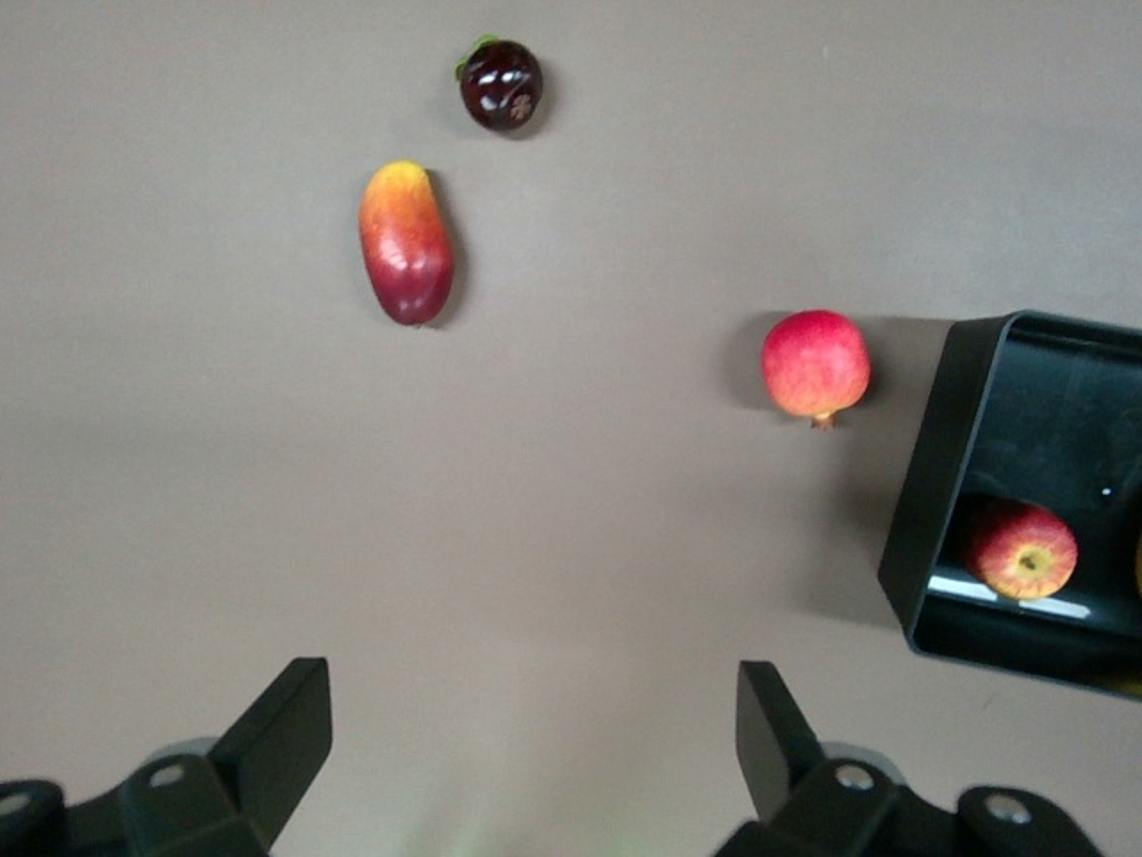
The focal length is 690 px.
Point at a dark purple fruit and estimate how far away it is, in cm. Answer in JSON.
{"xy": [502, 84], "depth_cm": 48.2}
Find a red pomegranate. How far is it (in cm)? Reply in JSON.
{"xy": [816, 365], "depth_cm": 47.9}
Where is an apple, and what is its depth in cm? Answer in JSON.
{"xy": [1021, 549], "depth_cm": 49.2}
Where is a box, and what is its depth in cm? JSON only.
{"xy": [941, 468], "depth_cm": 48.5}
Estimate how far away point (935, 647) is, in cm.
48.9
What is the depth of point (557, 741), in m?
0.640
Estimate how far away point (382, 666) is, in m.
0.644
